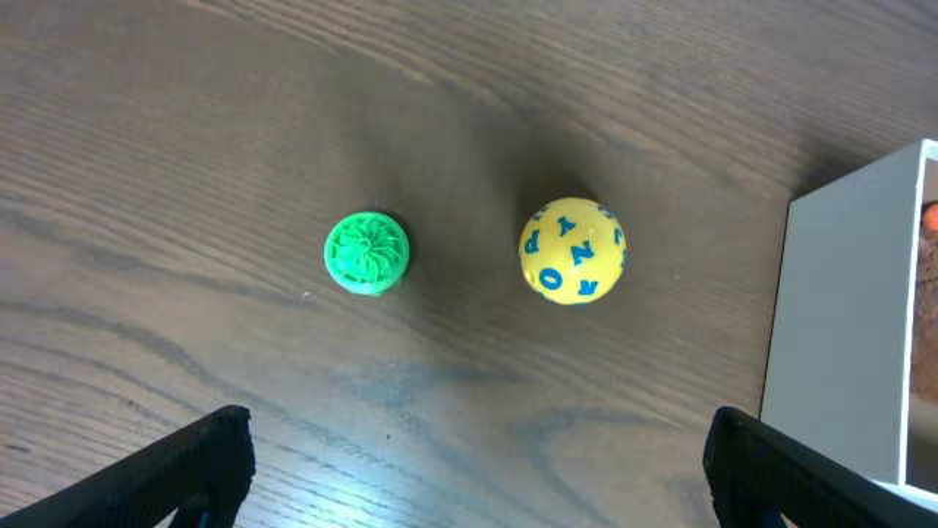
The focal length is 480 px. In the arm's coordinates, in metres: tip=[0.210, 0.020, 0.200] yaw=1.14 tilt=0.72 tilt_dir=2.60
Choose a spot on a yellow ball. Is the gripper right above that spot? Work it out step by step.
Yellow ball: pixel (572, 248)
Going straight down, the gripper lands at: (436, 402)
Error right in the picture ≈ 0.070 m
Error up in the picture ≈ 0.084 m
Picture right, in the arm's axes = (cos(yaw), sin(yaw)) = (cos(1.14), sin(1.14)) = (0.418, 0.909)
Picture up, in the arm's axes = (-sin(yaw), cos(yaw)) = (-0.909, 0.418)
Move = error right × picture right + error up × picture up = 0.070 × (0.418, 0.909) + 0.084 × (-0.909, 0.418) = (-0.047, 0.099) m
New position = tip + move = (0.210, 0.020) + (-0.047, 0.099) = (0.163, 0.119) m
Distance to move = √((-0.047)² + 0.099²) = 0.110 m
Lined up (within 0.02 m)? 0.110 ≥ 0.02, so no
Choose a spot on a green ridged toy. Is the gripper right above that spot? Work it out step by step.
Green ridged toy: pixel (367, 251)
Going straight down, the gripper lands at: (436, 402)
Error right in the picture ≈ -0.046 m
Error up in the picture ≈ 0.089 m
Picture right, in the arm's axes = (cos(yaw), sin(yaw)) = (cos(1.14), sin(1.14)) = (0.418, 0.909)
Picture up, in the arm's axes = (-sin(yaw), cos(yaw)) = (-0.909, 0.418)
Move = error right × picture right + error up × picture up = -0.046 × (0.418, 0.909) + 0.089 × (-0.909, 0.418) = (-0.100, -0.005) m
New position = tip + move = (0.210, 0.020) + (-0.100, -0.005) = (0.110, 0.015) m
Distance to move = √((-0.100)² + (-0.005)²) = 0.100 m
Lined up (within 0.02 m)? 0.100 ≥ 0.02, so no
